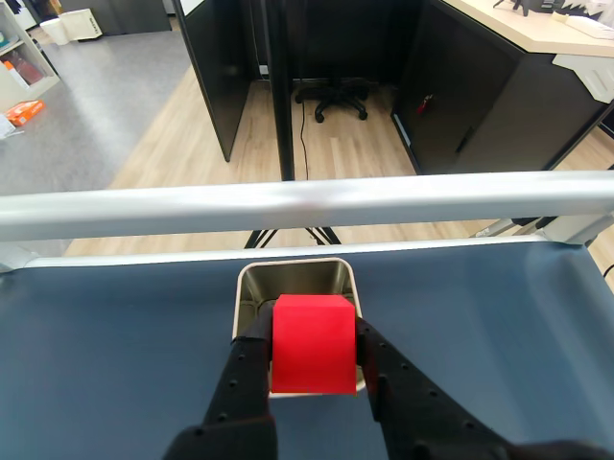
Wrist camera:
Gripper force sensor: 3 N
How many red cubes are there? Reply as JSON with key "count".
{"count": 1}

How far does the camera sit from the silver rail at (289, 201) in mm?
208 mm

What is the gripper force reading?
The gripper force reading is 3 N.

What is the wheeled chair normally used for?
Sitting at a desk

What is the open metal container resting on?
The dark blue surface

